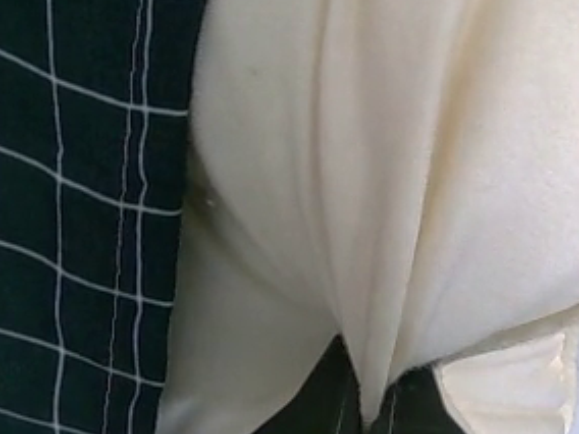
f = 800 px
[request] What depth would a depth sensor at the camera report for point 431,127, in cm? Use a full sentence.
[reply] In this image, the depth of point 431,127 is roughly 12.3 cm.
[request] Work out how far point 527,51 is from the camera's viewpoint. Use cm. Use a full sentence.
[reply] Point 527,51 has a depth from the camera of 12.4 cm.
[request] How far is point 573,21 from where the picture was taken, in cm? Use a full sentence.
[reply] From the viewpoint of this photo, point 573,21 is 12.4 cm away.
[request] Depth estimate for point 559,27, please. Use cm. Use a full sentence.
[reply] In this image, the depth of point 559,27 is roughly 12.4 cm.
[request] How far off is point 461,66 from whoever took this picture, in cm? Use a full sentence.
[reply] Measured from the camera, point 461,66 is 12.5 cm away.
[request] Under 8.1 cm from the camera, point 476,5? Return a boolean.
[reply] False
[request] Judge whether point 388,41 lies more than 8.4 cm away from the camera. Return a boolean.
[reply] True
